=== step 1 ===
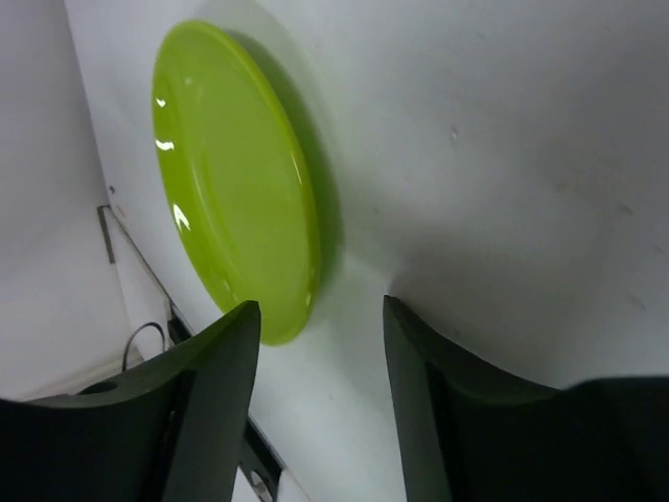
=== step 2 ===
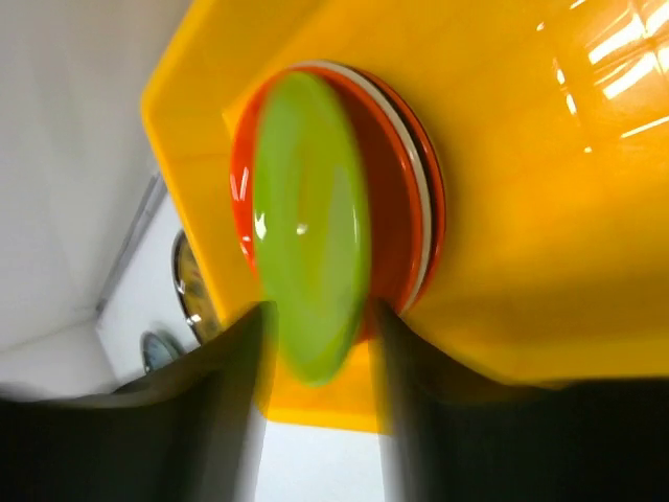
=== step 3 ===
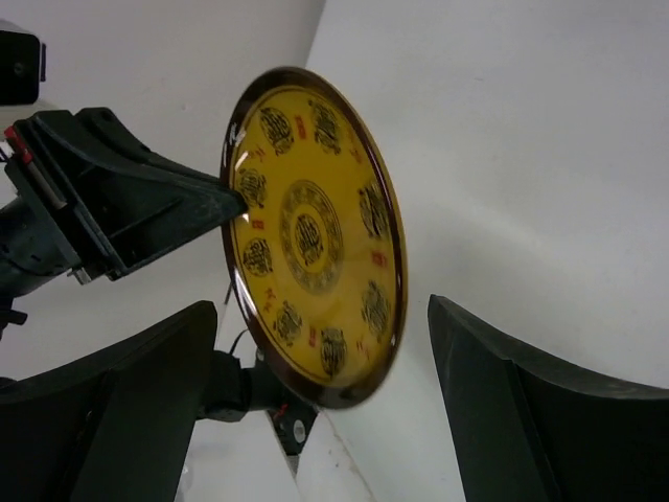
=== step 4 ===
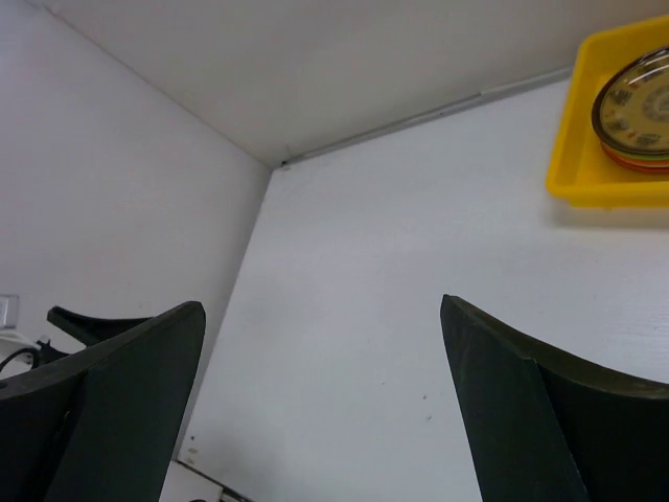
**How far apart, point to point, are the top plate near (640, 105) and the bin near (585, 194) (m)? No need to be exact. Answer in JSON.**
{"value_m": 0.13}

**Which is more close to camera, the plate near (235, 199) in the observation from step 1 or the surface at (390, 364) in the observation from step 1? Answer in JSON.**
{"value": "surface at (390, 364) in the observation from step 1"}

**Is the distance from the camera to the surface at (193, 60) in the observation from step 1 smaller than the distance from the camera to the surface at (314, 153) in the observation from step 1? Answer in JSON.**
{"value": false}

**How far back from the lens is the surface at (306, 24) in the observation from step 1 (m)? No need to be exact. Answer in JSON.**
{"value_m": 0.13}

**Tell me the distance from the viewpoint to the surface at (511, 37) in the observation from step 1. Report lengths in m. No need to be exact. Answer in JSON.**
{"value_m": 0.09}

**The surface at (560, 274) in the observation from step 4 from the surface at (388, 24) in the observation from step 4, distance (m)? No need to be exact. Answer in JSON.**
{"value_m": 0.45}

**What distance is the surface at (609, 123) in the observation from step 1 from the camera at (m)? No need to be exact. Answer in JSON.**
{"value_m": 0.08}

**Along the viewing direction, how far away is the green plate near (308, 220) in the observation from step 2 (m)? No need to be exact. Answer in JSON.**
{"value_m": 0.18}

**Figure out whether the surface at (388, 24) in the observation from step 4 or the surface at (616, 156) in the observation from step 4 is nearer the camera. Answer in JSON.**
{"value": "surface at (616, 156) in the observation from step 4"}

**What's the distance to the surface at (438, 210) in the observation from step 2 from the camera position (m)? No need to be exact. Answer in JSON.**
{"value_m": 0.18}

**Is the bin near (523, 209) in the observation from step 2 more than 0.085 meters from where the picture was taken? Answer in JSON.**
{"value": true}

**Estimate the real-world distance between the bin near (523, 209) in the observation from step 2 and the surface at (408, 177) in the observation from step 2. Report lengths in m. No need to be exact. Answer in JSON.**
{"value_m": 0.06}

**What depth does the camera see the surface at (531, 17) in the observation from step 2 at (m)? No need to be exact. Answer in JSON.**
{"value_m": 0.16}

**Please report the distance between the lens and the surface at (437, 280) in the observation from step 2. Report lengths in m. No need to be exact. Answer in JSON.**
{"value_m": 0.23}

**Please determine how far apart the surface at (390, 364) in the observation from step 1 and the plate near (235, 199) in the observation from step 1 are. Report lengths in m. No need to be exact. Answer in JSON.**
{"value_m": 0.12}

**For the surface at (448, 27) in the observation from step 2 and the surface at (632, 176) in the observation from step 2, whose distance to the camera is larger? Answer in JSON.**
{"value": "surface at (448, 27) in the observation from step 2"}

